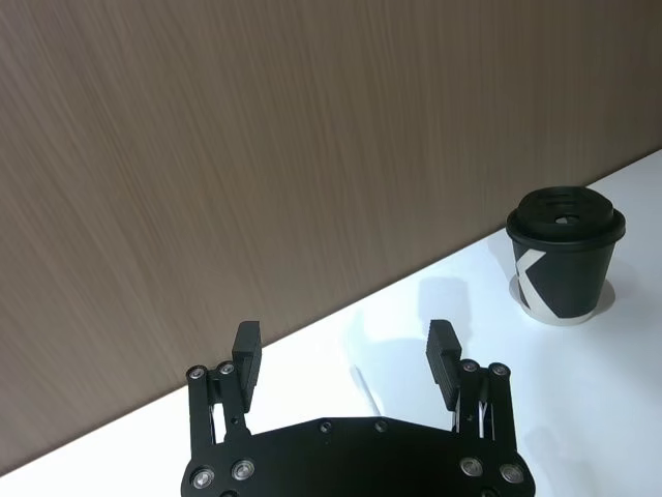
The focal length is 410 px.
- What depth does the camera see the spot at pixel (24, 45) at (cm)? Leave out the unit.
= 27.1
- Range to the spot at pixel (389, 474) (cm)? Leave out the unit.
= 11.1
- What distance separates the spot at pixel (52, 466) from the camera (cm)? Leave out the unit.
= 36.1
- Can you tell me whether the spot at pixel (177, 87) or the spot at pixel (629, 67) is closer to the camera?
= spot at pixel (177, 87)
